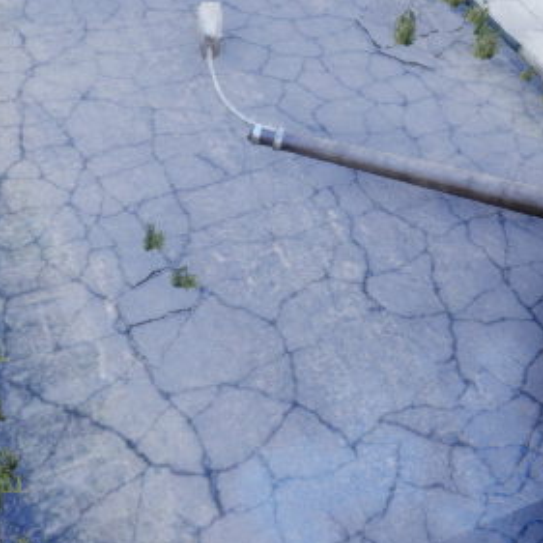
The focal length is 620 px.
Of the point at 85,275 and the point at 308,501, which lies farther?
the point at 85,275

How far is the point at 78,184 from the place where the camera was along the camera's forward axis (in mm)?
7614

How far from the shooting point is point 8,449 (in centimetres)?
504

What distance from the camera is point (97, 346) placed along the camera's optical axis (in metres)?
6.15

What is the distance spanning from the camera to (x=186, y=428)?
18.6 ft

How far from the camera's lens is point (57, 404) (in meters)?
5.68

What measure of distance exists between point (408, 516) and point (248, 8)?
839 centimetres

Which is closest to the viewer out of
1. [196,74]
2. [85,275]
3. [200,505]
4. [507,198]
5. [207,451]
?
[200,505]

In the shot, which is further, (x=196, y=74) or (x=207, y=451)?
(x=196, y=74)

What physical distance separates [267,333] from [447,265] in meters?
2.43

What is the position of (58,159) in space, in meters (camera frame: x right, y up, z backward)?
(-2.59, 1.30, -7.86)

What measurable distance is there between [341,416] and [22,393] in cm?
305

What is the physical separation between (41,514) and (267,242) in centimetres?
385

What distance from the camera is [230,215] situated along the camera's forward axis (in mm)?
7571

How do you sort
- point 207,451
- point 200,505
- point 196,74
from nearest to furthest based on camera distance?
point 200,505 → point 207,451 → point 196,74

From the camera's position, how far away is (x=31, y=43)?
9338mm

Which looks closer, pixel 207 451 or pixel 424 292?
pixel 207 451

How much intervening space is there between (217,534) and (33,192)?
4.58m

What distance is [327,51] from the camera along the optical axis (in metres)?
10.1

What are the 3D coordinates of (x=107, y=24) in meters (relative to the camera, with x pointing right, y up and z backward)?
(-2.43, 3.56, -9.88)

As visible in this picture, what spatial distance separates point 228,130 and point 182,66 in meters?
1.49

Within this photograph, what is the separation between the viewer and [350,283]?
7087mm

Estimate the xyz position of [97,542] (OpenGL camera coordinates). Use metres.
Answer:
(-1.46, -2.27, -4.88)
